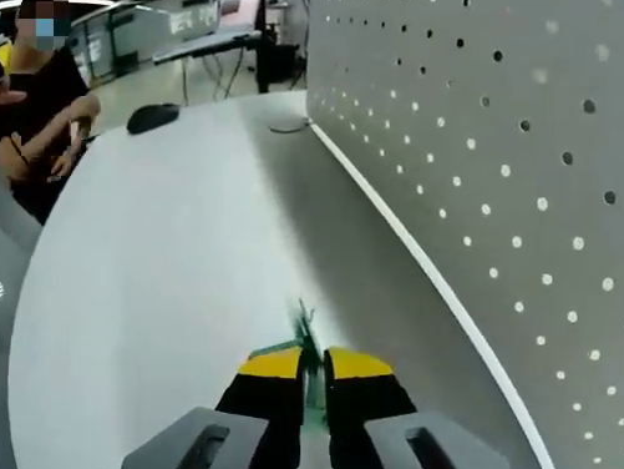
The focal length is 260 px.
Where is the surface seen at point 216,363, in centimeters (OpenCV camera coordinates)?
(-5.6, 7.5, 13.4)

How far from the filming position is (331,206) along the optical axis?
231 mm

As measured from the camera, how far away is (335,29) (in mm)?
204

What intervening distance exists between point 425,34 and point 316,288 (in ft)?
0.589

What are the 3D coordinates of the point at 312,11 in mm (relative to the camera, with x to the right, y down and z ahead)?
(-1, -266, 233)

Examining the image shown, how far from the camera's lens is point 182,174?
10.27 inches

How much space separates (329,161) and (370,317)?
18.2 cm

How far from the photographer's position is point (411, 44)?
12.9 centimetres

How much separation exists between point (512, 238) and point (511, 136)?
5.1cm

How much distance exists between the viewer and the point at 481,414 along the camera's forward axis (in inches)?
4.22

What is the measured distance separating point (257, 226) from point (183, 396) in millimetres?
140

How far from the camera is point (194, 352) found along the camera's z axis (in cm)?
13.7

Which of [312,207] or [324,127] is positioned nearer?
[312,207]

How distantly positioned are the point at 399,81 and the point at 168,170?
0.256 metres

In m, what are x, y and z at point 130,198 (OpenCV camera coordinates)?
(-0.194, -0.036, 0.231)

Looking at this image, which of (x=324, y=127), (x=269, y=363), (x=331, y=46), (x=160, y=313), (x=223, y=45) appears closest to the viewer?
(x=269, y=363)

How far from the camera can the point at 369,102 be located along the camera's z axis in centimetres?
19.9

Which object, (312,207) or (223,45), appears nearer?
(312,207)

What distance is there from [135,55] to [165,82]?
1.648 metres

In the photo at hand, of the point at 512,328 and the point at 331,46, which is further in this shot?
the point at 331,46

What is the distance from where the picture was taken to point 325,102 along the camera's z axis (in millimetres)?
277

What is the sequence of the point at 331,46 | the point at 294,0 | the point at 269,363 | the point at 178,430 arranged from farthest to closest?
the point at 294,0 → the point at 331,46 → the point at 269,363 → the point at 178,430

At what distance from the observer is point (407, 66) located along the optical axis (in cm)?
14.1
